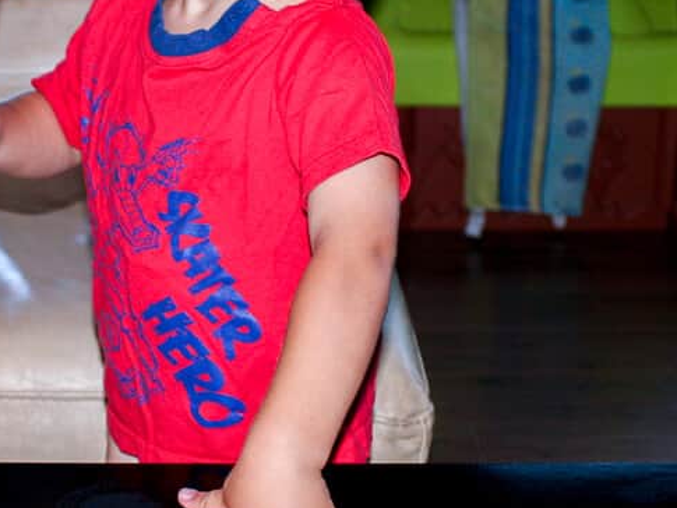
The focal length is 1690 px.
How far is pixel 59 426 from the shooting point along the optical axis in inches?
67.2

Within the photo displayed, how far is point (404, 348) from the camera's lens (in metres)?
1.73

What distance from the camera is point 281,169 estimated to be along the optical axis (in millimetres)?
1178

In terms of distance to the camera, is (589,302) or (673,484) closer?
(673,484)

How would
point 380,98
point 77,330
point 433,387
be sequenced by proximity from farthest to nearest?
1. point 433,387
2. point 77,330
3. point 380,98

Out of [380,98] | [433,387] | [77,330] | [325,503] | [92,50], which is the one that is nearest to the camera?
[325,503]

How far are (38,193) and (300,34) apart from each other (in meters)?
1.09

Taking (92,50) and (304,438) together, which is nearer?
(304,438)

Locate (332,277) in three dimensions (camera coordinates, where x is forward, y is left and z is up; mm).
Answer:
(1046, 4, -14)

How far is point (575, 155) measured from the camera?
349 centimetres

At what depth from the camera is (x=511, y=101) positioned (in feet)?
11.3

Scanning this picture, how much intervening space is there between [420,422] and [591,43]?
1918 millimetres

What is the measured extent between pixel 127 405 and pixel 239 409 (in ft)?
0.38

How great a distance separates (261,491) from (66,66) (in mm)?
591

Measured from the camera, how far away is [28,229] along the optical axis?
204 centimetres

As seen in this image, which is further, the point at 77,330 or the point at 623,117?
the point at 623,117

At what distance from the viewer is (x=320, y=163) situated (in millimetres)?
1104

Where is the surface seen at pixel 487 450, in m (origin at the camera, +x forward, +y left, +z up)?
(2.54, -0.22, -0.29)

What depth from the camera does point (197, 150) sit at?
119 cm

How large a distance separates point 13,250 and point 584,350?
130 cm

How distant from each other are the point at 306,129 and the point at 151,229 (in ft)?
0.53

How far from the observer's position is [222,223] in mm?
1198

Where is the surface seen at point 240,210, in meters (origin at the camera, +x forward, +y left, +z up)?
(1.19, 0.07, 0.03)
